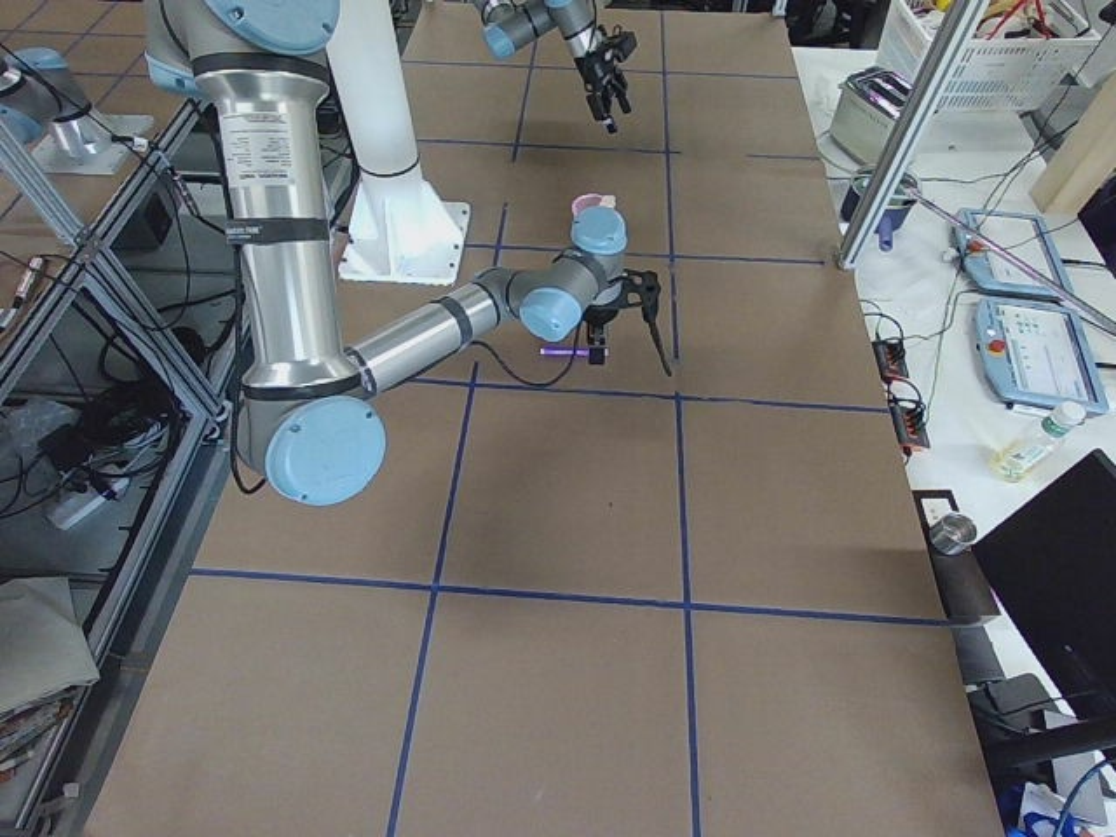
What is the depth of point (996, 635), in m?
1.08
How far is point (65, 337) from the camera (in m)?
2.29
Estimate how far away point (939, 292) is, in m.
1.54
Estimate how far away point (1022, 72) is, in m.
1.88
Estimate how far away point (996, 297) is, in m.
1.51
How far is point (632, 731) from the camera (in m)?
0.91
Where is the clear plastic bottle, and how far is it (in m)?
(1015, 459), 1.208 m
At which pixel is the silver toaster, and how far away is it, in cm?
(871, 102), 175.0 cm
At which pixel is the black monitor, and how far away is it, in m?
(1050, 567), 0.858 m
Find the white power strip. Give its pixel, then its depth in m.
(61, 515), 1.868 m
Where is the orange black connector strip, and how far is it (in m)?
(911, 419), 1.281 m
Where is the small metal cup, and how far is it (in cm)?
(952, 534), 108.7 cm
